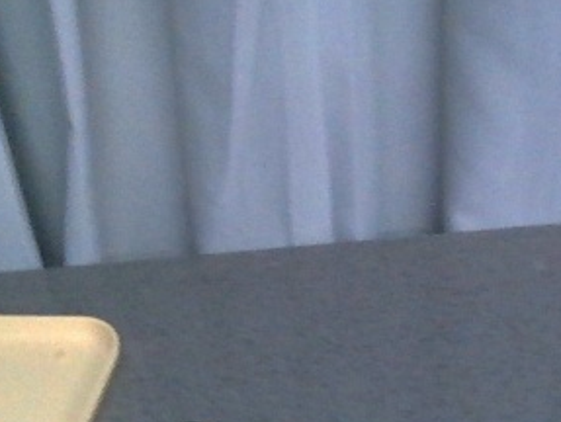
Input: Along the viewing direction, how far away is the surface at x=329, y=340? Give it in m. Roughly is fine.
Output: 0.48
Input: the depth at the surface at x=419, y=194? Give it in m. Roughly is fine.
Output: 0.57
Input: From where this photo was taken, how far away is the surface at x=12, y=251? Give it in m. Roughly is fine.
Output: 0.57
Input: what is distance of the surface at x=151, y=327 to the camera
Give it in m. Roughly is fine.
Output: 0.51
Input: What is the true 3D distance from the surface at x=204, y=319 to the surface at x=12, y=251? Give it in m. Roughly is fine.
Output: 0.16
Input: how far apart the surface at x=151, y=327 and the surface at x=282, y=215
Give it in m. Roughly is fine.
Output: 0.12
